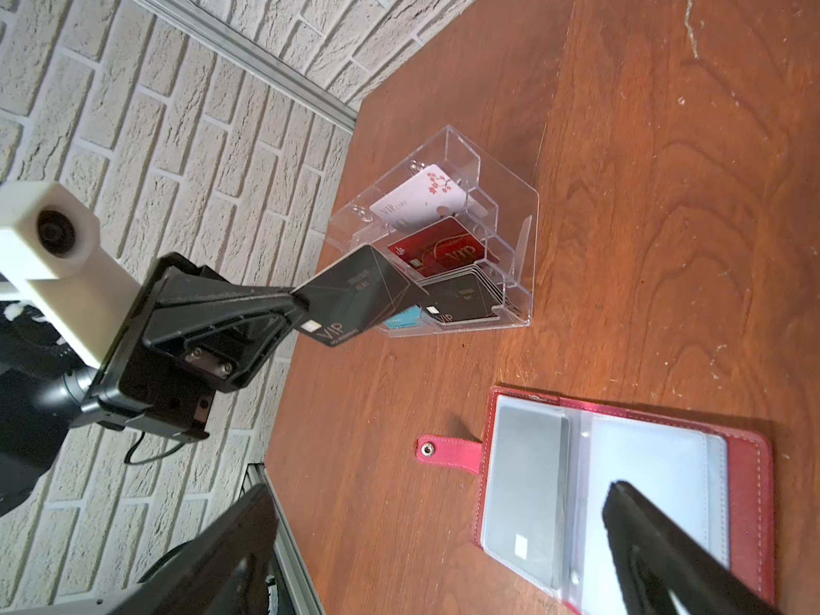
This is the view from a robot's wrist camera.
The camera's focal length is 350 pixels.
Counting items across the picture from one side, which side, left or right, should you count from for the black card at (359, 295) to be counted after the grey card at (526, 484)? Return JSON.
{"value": "right"}
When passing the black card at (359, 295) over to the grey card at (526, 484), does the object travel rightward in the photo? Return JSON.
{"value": "yes"}
